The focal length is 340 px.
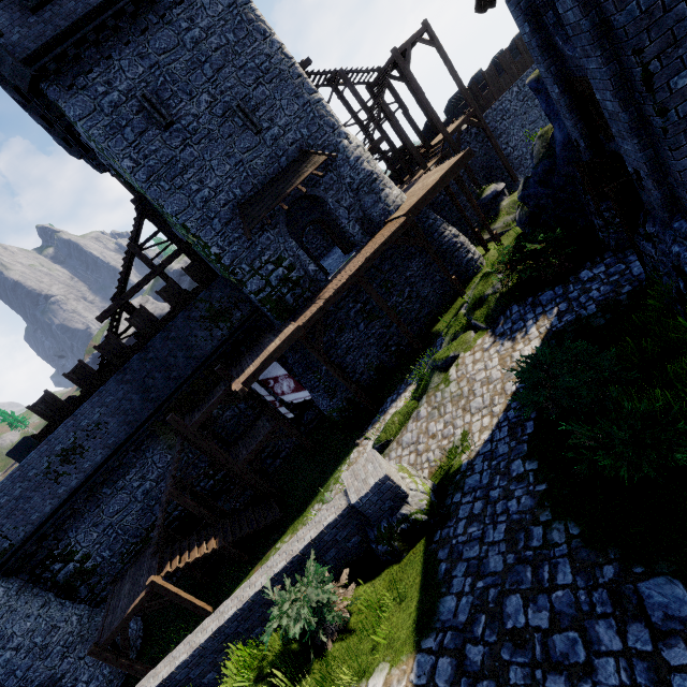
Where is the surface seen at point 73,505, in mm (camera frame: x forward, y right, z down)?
(17281, -13582, 8128)

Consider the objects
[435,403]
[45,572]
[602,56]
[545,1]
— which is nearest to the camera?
[602,56]

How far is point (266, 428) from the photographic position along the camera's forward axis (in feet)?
59.2

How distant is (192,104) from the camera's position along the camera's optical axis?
15695 millimetres

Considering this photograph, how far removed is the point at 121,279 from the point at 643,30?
69.2 ft

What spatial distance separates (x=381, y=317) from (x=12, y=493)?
19691 millimetres

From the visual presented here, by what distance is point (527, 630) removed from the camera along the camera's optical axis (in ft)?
13.8

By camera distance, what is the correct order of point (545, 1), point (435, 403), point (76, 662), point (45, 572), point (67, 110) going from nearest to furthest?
point (545, 1) → point (435, 403) → point (67, 110) → point (76, 662) → point (45, 572)

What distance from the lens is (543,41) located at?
7828 millimetres

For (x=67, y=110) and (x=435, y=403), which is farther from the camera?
(x=67, y=110)

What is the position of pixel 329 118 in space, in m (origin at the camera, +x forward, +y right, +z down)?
(17.86, -0.75, -11.69)

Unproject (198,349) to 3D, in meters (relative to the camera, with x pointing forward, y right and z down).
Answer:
(18.72, -7.93, 0.32)

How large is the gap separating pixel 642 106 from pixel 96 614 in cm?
2660

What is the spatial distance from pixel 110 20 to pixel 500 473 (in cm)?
2156

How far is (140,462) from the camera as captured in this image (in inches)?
723

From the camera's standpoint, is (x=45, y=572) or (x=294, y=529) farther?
(x=45, y=572)

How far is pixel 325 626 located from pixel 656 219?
963cm

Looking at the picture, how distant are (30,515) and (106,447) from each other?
4.23 metres

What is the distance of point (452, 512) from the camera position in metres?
7.24

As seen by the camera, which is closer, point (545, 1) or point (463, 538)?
point (463, 538)

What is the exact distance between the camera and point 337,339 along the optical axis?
1877 centimetres

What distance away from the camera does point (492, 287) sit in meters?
12.5

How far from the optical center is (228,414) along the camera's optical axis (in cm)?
2005
